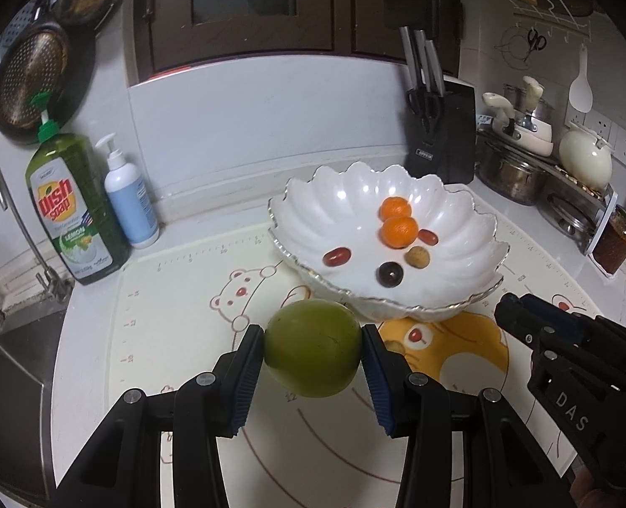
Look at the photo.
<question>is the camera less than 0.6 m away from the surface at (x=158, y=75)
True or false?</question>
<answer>True</answer>
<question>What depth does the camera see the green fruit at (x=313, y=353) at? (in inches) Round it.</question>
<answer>It's 4 in away.</answer>
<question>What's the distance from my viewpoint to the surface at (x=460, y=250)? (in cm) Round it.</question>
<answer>Roughly 31 cm from the viewpoint.</answer>
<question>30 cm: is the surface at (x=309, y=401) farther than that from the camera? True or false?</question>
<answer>False</answer>
